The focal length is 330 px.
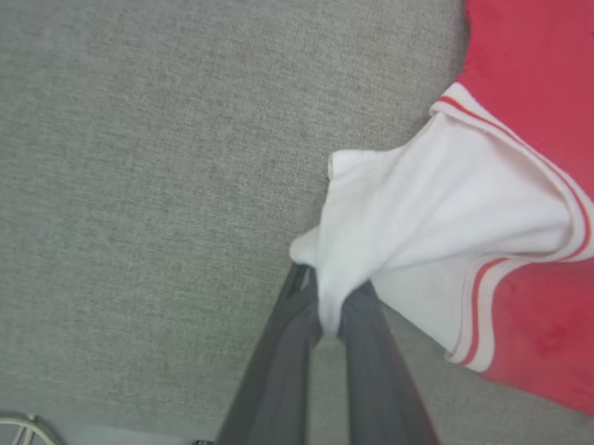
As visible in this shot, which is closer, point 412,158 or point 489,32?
point 412,158

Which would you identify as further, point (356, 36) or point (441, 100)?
point (356, 36)

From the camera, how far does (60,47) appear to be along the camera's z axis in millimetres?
147

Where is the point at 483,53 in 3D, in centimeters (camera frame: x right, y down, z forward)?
(9.2, -8.5, 15.1)

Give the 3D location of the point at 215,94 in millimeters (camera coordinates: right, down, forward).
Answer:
(-34, -54, 145)

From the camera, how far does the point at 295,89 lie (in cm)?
14.6

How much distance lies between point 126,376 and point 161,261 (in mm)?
46

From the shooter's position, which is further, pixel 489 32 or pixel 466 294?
pixel 489 32

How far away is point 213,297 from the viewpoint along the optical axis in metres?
0.14

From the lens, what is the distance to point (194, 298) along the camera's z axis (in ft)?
0.45

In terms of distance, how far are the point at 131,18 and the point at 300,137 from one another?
0.294ft

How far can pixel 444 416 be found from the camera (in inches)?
5.41

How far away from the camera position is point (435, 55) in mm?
151

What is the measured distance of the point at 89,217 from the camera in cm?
13.8

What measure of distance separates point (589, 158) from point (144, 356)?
0.736ft

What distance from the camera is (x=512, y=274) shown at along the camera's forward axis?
13.6 centimetres

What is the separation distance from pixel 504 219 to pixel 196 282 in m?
0.12

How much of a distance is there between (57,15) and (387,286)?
0.18m

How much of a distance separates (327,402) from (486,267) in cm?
9.1

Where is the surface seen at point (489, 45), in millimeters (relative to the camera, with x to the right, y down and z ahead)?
(96, -90, 152)

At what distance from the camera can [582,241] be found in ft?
0.40
